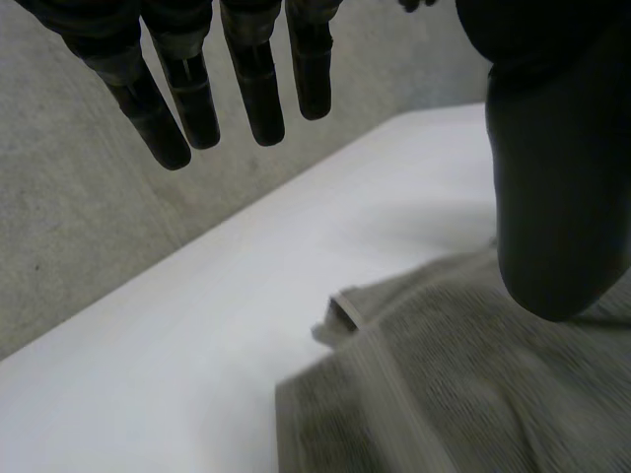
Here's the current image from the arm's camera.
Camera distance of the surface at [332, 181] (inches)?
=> Around 29.1 in.
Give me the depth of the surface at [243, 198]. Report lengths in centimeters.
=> Around 80.2 cm.
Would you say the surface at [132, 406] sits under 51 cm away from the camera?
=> Yes.
